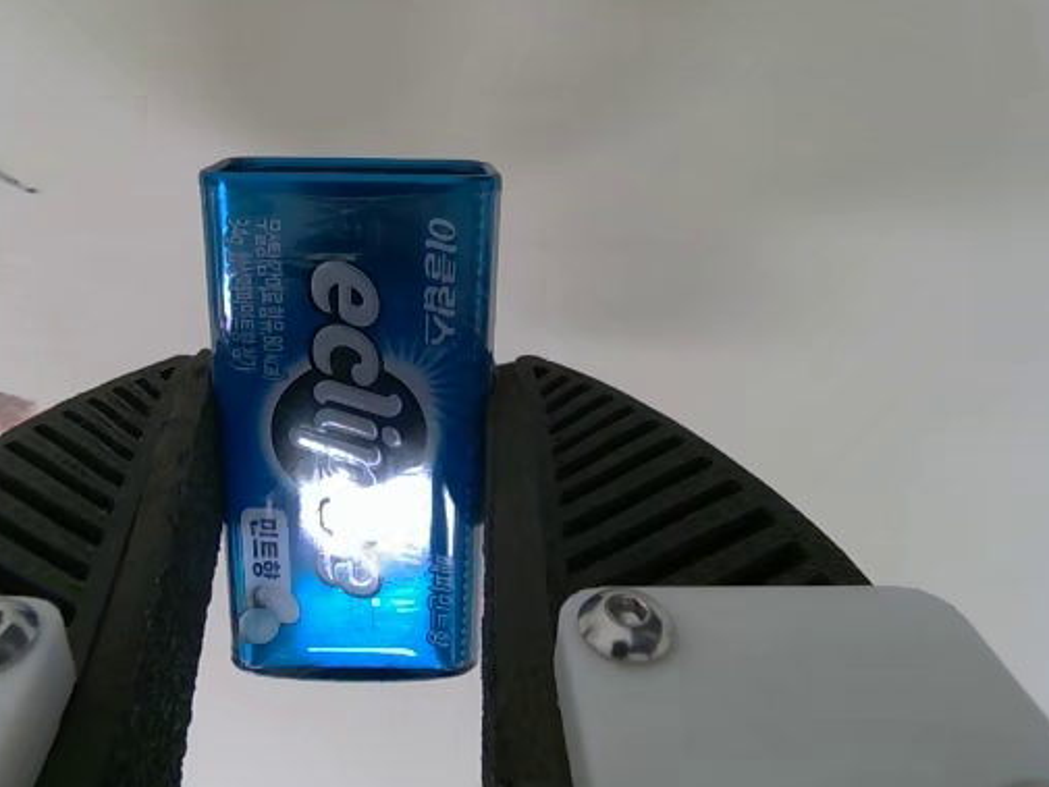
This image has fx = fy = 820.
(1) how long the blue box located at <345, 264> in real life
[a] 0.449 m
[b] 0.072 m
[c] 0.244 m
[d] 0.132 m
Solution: [b] 0.072 m
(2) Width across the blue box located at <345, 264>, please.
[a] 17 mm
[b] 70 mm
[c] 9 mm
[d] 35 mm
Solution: [d] 35 mm
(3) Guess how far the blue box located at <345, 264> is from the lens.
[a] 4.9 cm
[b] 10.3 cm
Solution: [b] 10.3 cm
